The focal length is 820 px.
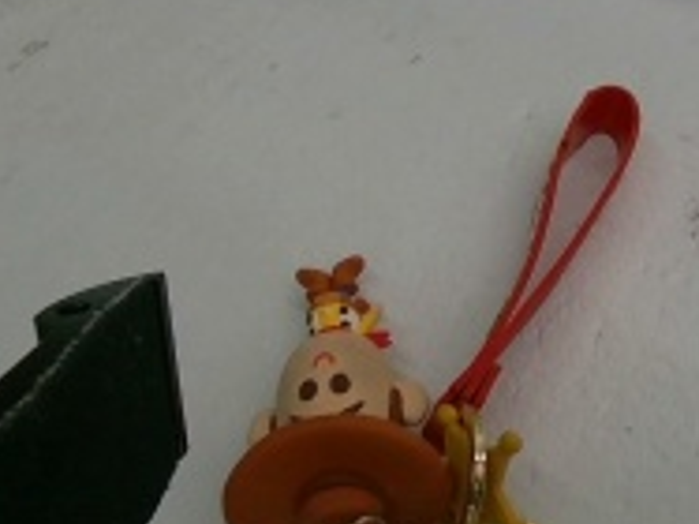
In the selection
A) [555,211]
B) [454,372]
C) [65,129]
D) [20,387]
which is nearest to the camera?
[20,387]

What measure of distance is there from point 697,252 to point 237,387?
4.47 inches

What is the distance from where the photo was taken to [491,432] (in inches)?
6.67

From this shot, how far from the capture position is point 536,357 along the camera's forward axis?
0.587 ft

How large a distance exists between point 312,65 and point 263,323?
0.095m

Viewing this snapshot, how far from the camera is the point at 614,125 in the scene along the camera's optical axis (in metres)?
0.215

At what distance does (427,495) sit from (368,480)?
0.011 metres

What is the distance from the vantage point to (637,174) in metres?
0.208

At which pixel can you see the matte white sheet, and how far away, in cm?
[128,72], 26.3 cm

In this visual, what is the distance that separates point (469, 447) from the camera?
145mm

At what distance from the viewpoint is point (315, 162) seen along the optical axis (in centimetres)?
22.6

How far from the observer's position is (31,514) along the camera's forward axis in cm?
7.0

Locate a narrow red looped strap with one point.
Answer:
[555,230]

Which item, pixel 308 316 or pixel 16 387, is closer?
pixel 16 387

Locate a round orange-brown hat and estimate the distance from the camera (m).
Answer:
(338,447), 0.139 m

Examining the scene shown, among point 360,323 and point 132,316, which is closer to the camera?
point 132,316

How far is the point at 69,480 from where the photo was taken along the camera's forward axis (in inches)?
2.98

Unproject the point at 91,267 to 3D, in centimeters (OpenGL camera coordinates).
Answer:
(-6.4, -0.2, -21.4)

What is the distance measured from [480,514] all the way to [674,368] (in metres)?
0.059

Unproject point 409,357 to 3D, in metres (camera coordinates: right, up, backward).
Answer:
(0.014, -0.022, -0.183)
